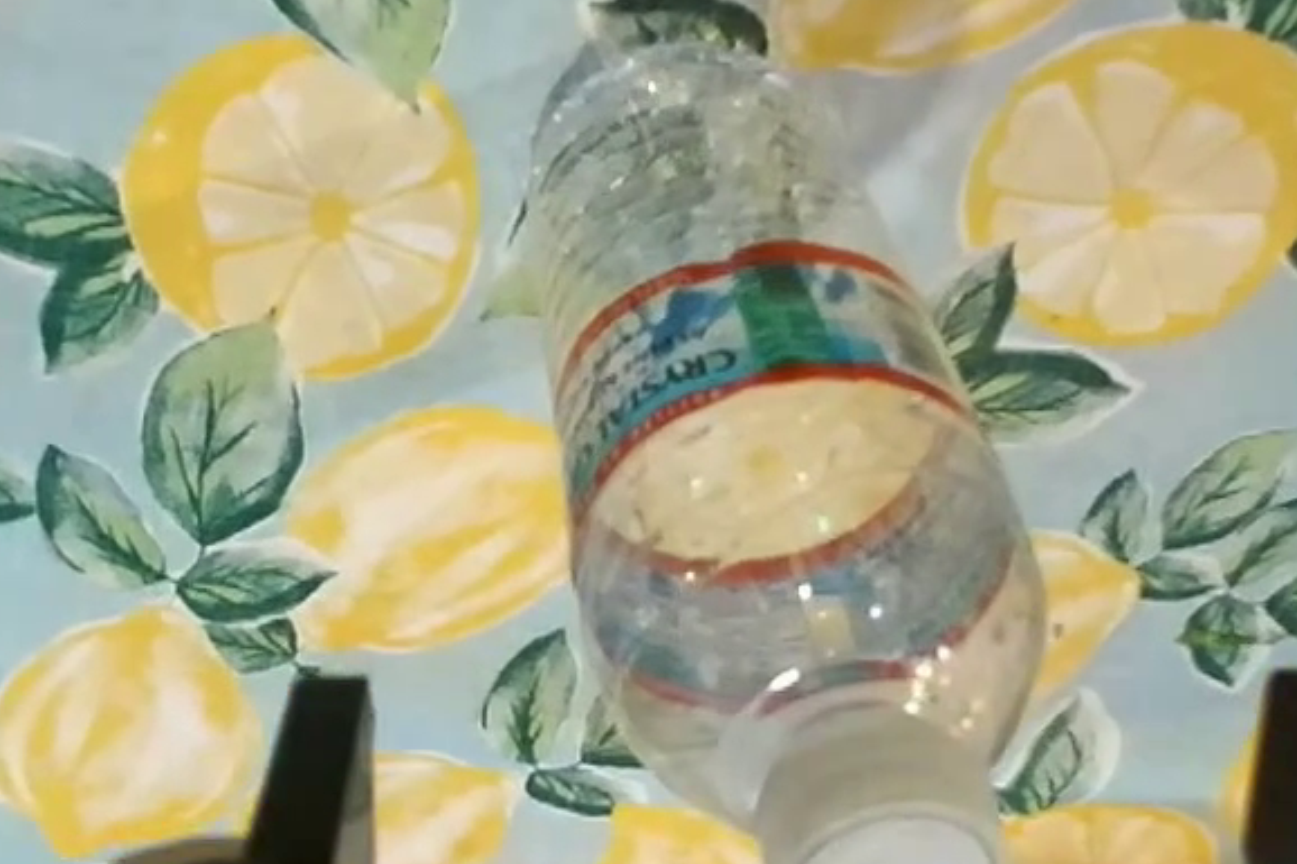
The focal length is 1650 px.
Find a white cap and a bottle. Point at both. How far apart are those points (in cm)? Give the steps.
White cap: pixel (876, 815), depth ≈ 18.5 cm
Bottle: pixel (806, 580), depth ≈ 20.4 cm
Offset across the image ≈ 2.6 cm
Depth offset = 20.4 − 18.5 = 1.9 cm
Straight-line distance = √(offset across the image² + depth offset²) = √(2.6² + 1.9²) = 3.2 cm
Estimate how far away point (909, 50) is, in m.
0.332
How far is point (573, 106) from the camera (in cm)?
33.2
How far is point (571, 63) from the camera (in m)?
0.328
